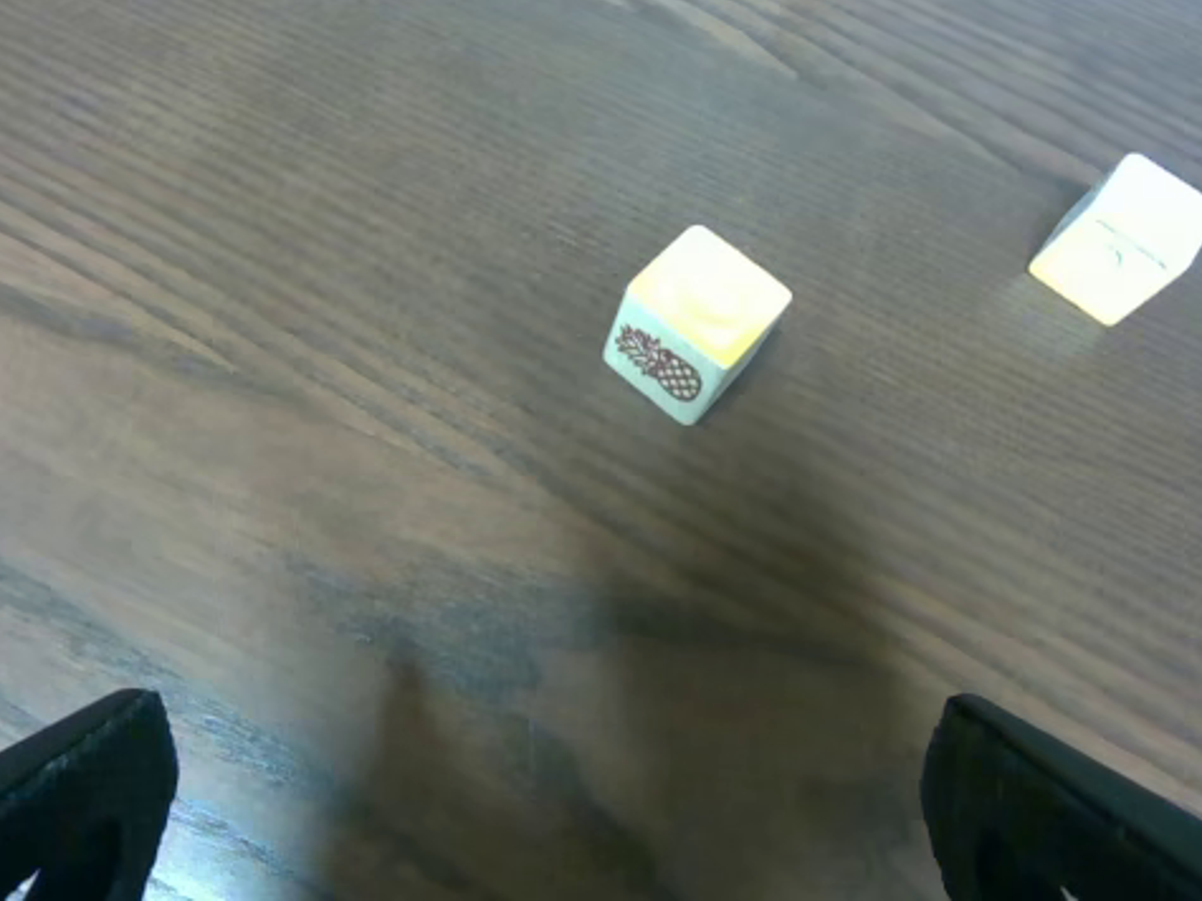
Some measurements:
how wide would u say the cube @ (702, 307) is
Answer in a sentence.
To grasp the cube @ (702, 307), the gripper must open about 31 mm.
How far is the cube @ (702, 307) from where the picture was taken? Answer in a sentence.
The camera sees the cube @ (702, 307) at a depth of 183 mm.
